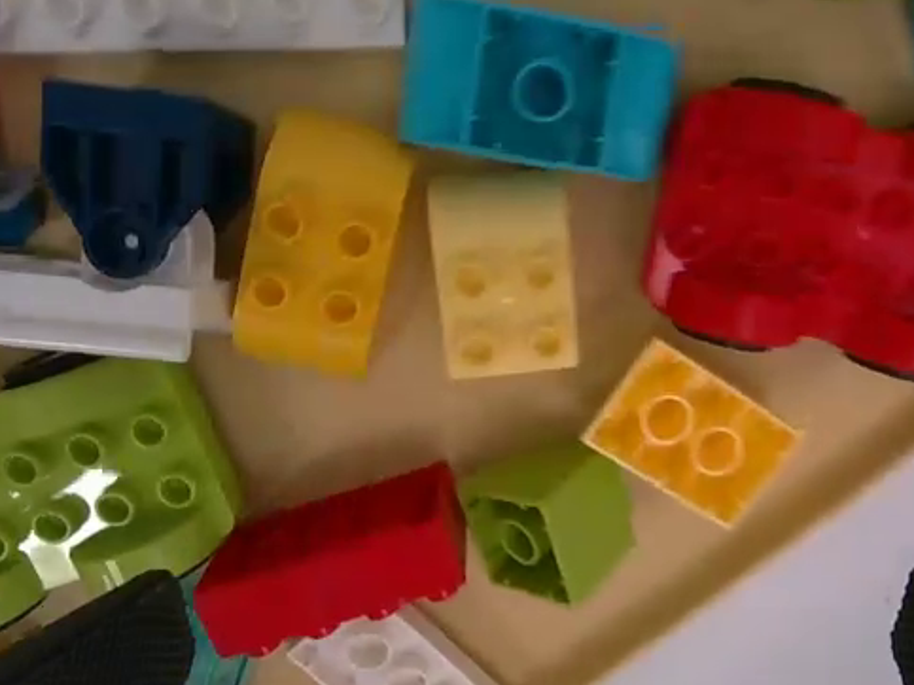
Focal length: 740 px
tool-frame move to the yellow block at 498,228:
0.011 m left / 0.019 m up / 0.099 m forward.
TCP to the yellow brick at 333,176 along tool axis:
0.097 m.
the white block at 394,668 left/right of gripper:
Left.
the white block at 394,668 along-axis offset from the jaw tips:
0.079 m.
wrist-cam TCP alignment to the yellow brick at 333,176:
0.048 m left / 0.032 m up.
